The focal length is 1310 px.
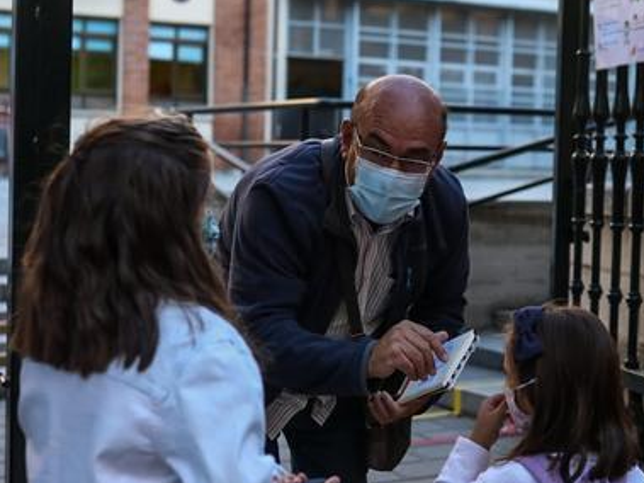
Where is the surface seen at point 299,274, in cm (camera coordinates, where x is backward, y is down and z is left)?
(-342, 9, 6)

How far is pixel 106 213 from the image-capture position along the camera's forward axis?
7.41 ft

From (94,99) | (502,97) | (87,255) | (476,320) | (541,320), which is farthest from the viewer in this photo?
(502,97)

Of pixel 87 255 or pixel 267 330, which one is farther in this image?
pixel 267 330

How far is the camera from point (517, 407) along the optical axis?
2.96 metres

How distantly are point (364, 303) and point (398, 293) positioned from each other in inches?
3.9

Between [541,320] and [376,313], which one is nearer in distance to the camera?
[541,320]

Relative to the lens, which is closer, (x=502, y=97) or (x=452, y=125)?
(x=452, y=125)

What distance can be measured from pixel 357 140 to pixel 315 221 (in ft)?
0.78

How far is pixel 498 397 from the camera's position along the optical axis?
3014 millimetres

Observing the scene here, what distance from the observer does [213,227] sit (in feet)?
16.7

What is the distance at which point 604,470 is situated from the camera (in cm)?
283

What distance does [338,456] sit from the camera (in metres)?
3.58

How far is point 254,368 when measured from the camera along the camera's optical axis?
221 cm

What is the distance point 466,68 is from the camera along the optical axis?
35865 mm

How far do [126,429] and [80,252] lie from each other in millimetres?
318

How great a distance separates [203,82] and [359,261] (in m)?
29.1

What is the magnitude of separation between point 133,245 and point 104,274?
0.23ft

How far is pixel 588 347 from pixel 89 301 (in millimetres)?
1190

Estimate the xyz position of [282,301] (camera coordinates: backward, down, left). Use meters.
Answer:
(-3.34, 0.15, 0.10)

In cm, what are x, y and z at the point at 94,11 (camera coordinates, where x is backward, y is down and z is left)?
(-3083, -537, 528)

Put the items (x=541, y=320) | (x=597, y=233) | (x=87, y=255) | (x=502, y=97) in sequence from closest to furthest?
(x=87, y=255) < (x=541, y=320) < (x=597, y=233) < (x=502, y=97)

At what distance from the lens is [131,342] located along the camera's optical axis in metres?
2.17
